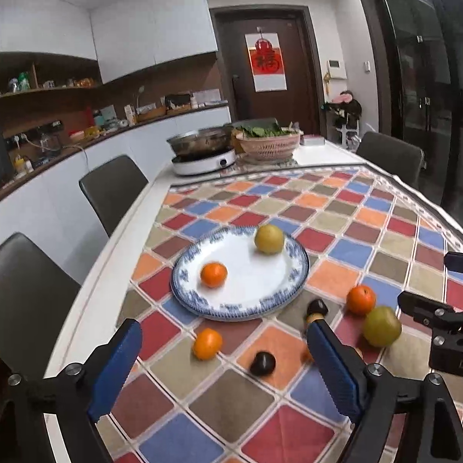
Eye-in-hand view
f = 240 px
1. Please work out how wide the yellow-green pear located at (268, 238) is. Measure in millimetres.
50mm
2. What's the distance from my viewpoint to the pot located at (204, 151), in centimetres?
77.6cm
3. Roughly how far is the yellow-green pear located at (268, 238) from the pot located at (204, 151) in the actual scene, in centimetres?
55.9cm
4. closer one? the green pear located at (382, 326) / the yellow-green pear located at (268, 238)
The green pear
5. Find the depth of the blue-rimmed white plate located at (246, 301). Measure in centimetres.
31.6cm
